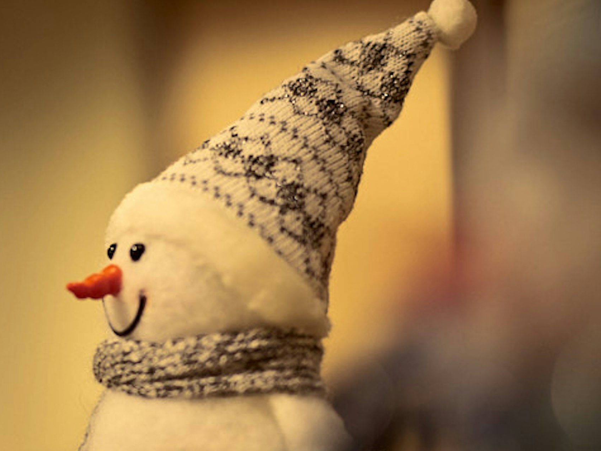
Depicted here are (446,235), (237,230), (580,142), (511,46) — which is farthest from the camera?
(511,46)

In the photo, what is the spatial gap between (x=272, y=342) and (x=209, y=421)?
1.9 inches

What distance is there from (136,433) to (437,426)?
152 millimetres

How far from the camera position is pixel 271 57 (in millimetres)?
2679

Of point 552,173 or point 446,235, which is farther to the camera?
point 446,235

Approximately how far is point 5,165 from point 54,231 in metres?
0.23

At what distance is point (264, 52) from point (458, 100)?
2021 millimetres

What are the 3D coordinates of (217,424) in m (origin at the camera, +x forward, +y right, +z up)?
(0.50, -0.04, -0.09)

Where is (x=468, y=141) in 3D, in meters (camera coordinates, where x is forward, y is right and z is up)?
(0.71, 0.10, 0.05)

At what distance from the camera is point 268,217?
20.5 inches

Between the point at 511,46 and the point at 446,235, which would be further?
the point at 511,46

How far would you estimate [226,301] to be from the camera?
0.51m

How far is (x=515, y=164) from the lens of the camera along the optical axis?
31cm

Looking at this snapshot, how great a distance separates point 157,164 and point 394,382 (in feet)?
8.32

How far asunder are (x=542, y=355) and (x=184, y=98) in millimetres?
2606

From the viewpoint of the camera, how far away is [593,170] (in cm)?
29

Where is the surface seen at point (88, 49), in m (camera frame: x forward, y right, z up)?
(3.24, -0.62, 0.52)

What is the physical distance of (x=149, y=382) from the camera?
516 millimetres

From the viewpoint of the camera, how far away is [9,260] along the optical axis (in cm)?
310

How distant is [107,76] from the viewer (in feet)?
10.7

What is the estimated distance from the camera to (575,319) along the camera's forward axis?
0.29 m

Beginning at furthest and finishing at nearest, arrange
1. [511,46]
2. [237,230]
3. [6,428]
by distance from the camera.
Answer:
[6,428], [511,46], [237,230]

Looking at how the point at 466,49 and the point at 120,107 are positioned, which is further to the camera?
the point at 120,107
